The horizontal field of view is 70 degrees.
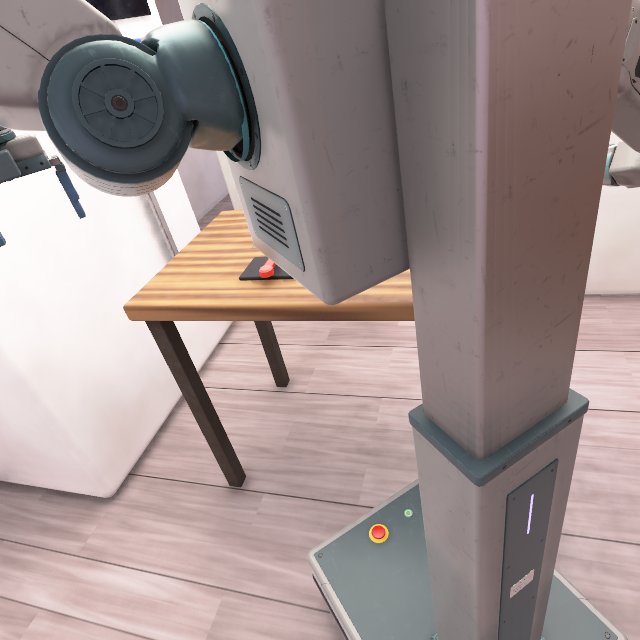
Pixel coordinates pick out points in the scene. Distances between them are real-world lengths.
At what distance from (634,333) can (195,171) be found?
11.250 feet

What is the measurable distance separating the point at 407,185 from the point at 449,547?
485 mm

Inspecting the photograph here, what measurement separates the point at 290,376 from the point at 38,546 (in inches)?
43.35

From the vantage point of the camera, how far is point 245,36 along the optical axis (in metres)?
0.32

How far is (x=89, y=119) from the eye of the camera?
318 mm

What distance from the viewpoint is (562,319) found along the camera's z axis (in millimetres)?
413

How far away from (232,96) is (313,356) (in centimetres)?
180.1

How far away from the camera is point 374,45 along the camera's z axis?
32.7 centimetres

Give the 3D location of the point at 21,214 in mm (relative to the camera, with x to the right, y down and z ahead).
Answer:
(-875, -309, 1325)

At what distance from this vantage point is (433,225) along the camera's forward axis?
1.162 ft

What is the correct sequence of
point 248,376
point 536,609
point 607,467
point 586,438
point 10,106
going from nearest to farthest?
point 10,106 < point 536,609 < point 607,467 < point 586,438 < point 248,376

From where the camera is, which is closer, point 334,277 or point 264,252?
point 334,277

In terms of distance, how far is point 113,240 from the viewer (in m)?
1.66

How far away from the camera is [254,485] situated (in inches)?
62.86

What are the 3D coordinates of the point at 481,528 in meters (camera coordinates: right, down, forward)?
(0.178, 0.229, 0.497)

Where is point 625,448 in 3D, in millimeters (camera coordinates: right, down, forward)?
(969, 407, 1433)

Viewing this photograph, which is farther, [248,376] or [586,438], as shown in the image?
[248,376]

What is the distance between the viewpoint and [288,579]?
1.31 m

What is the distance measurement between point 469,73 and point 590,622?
1.04 meters

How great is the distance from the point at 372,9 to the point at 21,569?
1.89m

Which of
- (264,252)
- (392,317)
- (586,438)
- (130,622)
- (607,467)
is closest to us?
(264,252)

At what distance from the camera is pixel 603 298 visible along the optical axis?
2047 millimetres

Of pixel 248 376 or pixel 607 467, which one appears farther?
pixel 248 376
